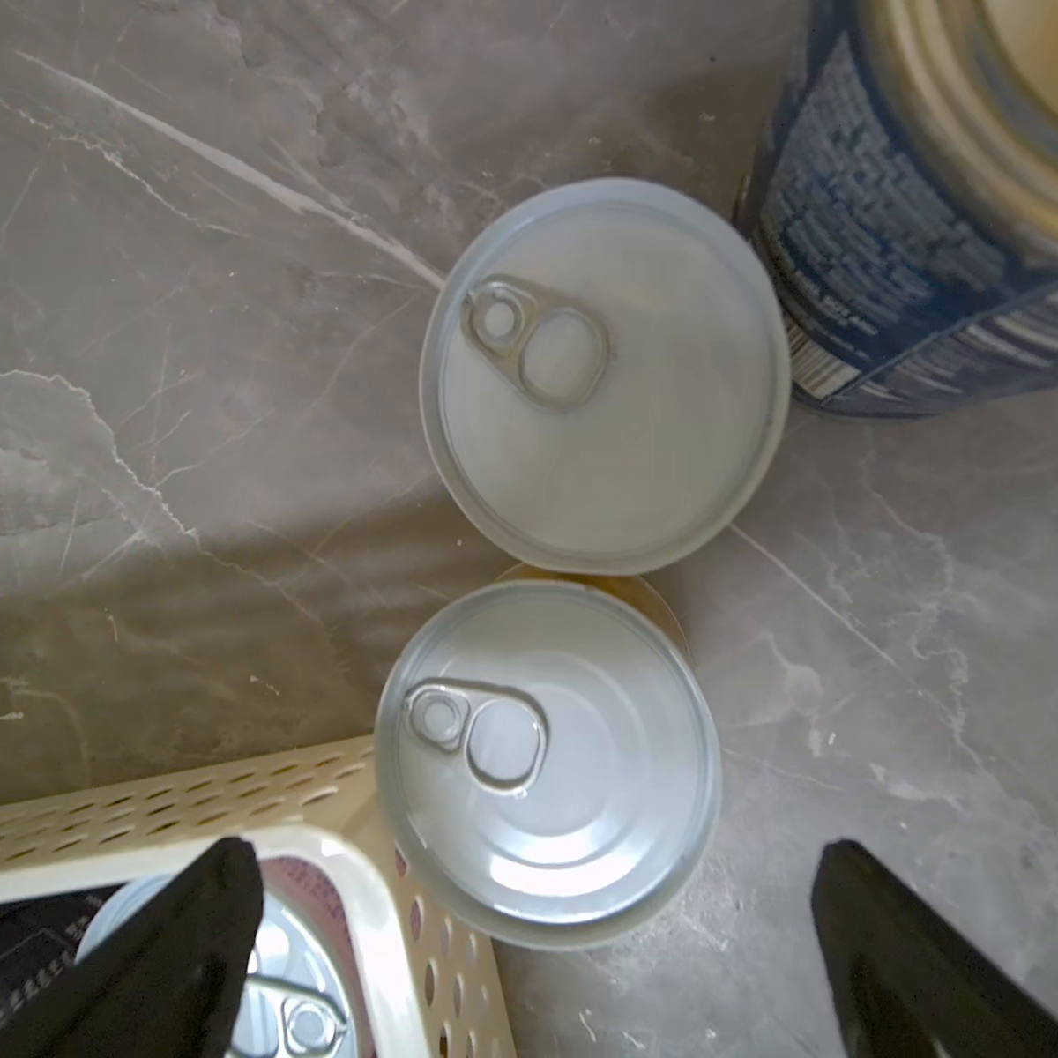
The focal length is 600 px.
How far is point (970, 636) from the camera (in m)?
0.172
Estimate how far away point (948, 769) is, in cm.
17.4
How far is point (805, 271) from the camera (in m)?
0.115
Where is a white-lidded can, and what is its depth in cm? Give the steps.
Position in the image: (546, 740)
Edge pixels: (476, 591), (619, 935)
Span in pixels = sqrt((619 - 476)^2 + (935 - 591)^2) = 373 px
Actual span: about 7.6 cm
Depth = focal length * actual span / span in pixels = 600 * 7.6 / 373 = 12.2 cm
